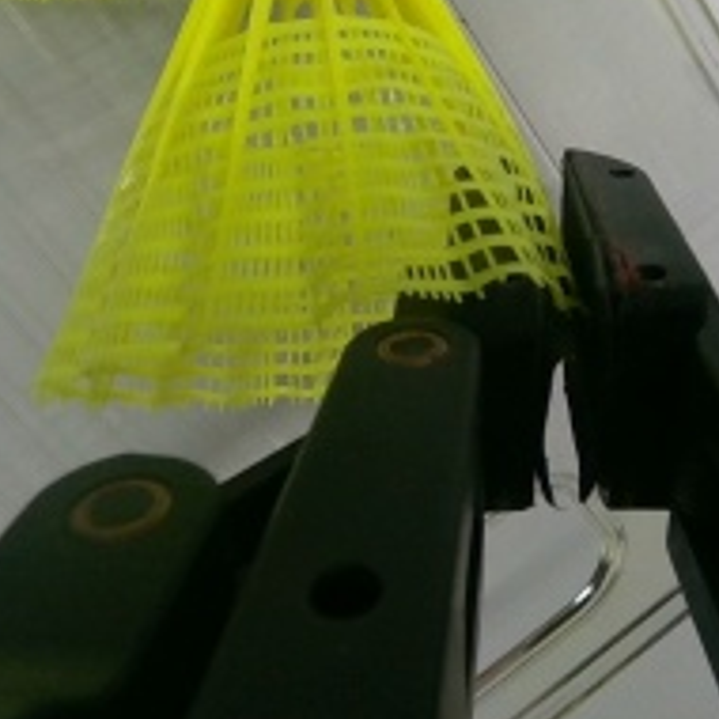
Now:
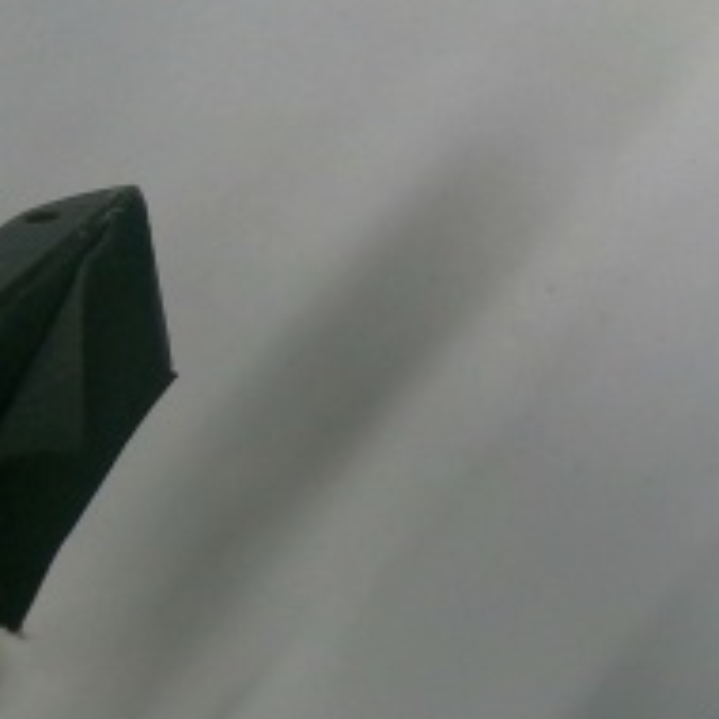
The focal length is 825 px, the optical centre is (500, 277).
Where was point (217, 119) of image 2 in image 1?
out of view
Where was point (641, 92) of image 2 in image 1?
out of view
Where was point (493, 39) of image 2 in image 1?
out of view
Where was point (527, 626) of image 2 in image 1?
out of view
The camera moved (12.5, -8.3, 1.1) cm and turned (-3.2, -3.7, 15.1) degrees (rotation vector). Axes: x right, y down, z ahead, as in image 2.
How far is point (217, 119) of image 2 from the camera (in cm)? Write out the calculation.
Match in image 1: out of view, so can't triangulate
Depth ≈ 14.5 cm
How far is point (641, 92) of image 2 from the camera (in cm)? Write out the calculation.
Match in image 1: out of view, so can't triangulate
Depth ≈ 16.2 cm
